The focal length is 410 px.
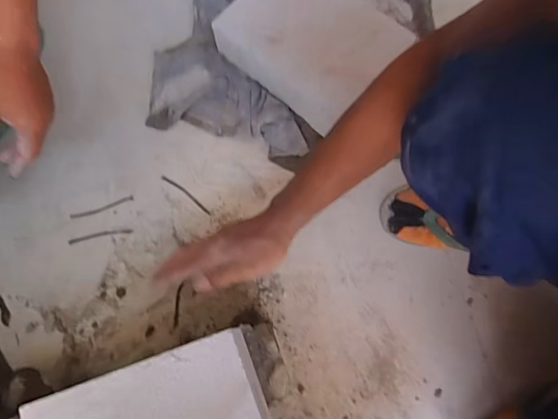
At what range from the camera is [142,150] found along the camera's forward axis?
66.7 centimetres

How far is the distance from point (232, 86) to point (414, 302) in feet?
1.53

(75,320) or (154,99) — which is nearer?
(75,320)

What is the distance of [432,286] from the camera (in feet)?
2.06

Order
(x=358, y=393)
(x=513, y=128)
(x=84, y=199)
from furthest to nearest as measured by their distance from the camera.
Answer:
1. (x=84, y=199)
2. (x=358, y=393)
3. (x=513, y=128)

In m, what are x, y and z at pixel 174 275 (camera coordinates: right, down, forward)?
(-0.125, 0.079, 0.486)

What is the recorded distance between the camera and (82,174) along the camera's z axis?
2.165 ft

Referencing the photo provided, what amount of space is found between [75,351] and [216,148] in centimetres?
37.5

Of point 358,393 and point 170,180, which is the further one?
point 170,180

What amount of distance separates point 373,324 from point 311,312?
9.6cm

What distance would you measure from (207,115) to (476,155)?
0.52 meters

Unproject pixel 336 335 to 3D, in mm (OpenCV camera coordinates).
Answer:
(85, 189, 608)

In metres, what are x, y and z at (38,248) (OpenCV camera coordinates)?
(-0.379, 0.061, 0.637)

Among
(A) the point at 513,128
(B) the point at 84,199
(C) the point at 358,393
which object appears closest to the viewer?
(A) the point at 513,128

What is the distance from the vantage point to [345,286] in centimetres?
62.7

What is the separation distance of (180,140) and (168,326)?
0.30 metres

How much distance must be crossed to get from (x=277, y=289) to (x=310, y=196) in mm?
207

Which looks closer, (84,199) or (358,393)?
(358,393)

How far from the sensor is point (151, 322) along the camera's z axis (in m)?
0.61

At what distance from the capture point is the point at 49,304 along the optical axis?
614 mm

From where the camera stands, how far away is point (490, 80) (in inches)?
9.93

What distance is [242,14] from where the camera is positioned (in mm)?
646

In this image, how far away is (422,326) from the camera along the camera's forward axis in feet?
2.03
